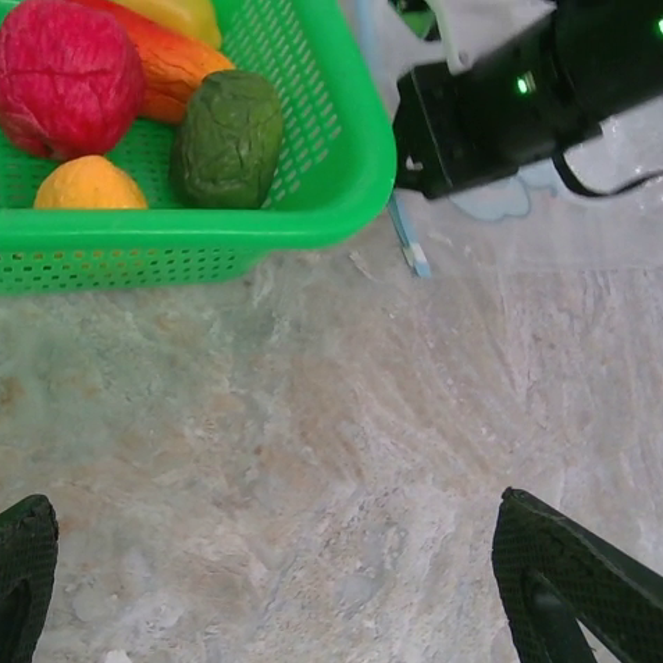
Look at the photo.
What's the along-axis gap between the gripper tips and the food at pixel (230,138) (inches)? 8.1 inches
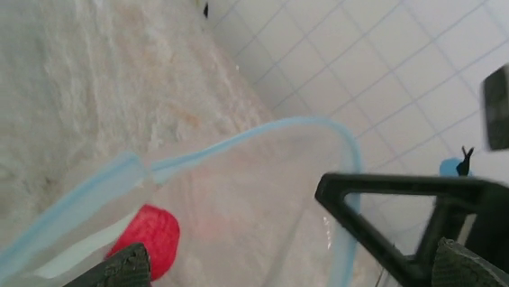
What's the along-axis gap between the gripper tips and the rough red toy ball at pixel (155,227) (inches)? 7.0 inches
